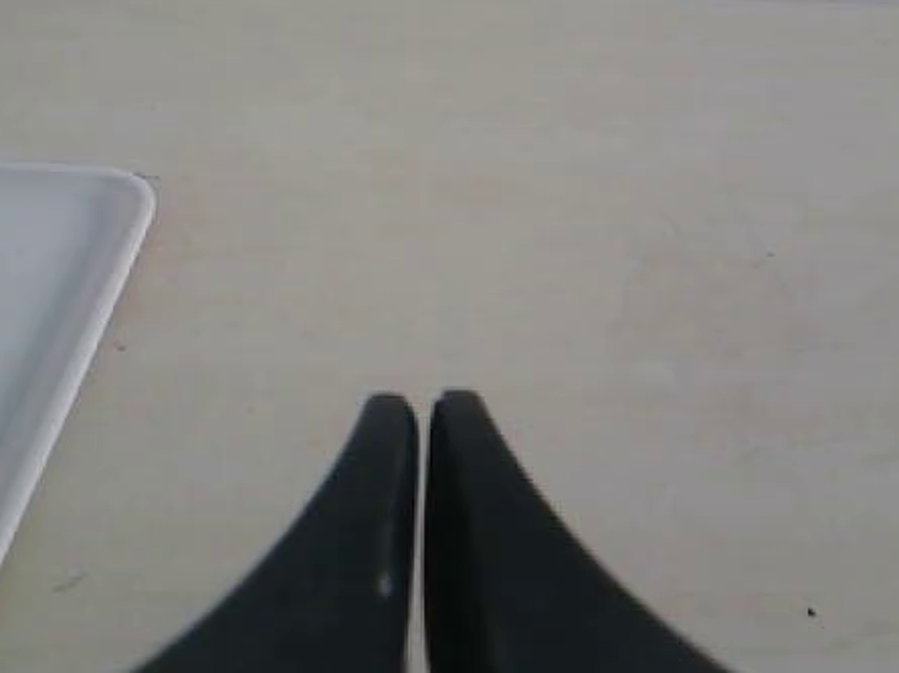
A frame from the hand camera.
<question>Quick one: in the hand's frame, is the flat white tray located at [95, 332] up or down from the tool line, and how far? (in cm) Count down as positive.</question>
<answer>10.4</answer>
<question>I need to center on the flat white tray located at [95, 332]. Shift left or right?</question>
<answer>left</answer>
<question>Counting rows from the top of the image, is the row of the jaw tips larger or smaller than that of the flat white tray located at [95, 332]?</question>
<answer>larger</answer>
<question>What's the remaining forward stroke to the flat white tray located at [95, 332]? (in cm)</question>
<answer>23.0</answer>
